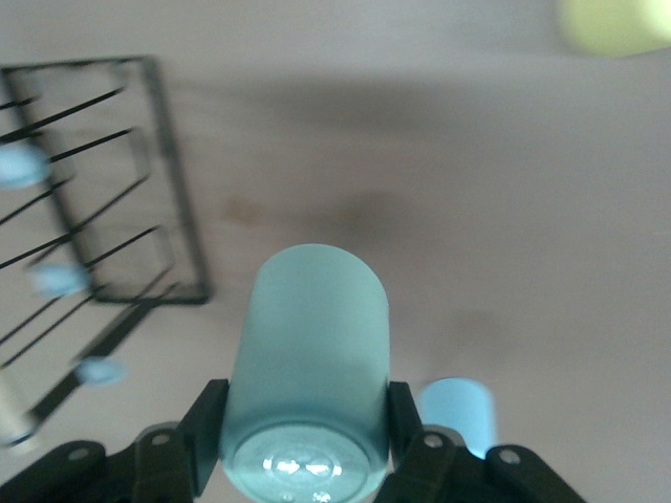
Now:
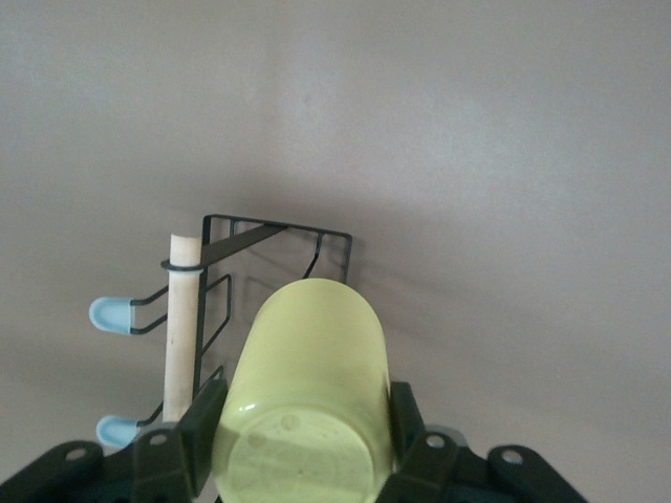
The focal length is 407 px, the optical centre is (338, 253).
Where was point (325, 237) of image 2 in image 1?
[124, 68]
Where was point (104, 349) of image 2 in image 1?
out of view
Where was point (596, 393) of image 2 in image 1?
[443, 176]
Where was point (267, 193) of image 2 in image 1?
[47, 29]
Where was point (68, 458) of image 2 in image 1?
on the gripper
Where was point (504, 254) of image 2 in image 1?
[309, 38]
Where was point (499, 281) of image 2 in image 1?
[313, 72]
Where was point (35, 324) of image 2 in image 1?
out of view
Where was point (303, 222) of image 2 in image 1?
[97, 56]
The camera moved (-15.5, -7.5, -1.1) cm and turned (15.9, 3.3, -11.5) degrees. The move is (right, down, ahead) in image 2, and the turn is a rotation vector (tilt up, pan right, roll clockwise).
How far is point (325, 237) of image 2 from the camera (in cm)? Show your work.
Same point in image 1: (124, 68)
Lens distortion: small
Without the rotation = (124, 68) rotated by (-15.9, -3.3, 11.5) degrees = (143, 151)
Parallax in x = 143 - 325 = -182 px
Pixels from centre = 143 - 338 = -195 px
Depth = (focal length * move right - pixels from centre * move ahead) / parallax = (407 * (-15.5) - (-195) * (-1.1)) / (-182) = (-6308.5 - 214.5) / (-182) = -6523 / (-182) = 35.8 cm
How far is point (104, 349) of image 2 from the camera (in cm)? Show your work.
Same point in image 1: out of view, so can't triangulate
Estimated depth ≈ 40.2 cm
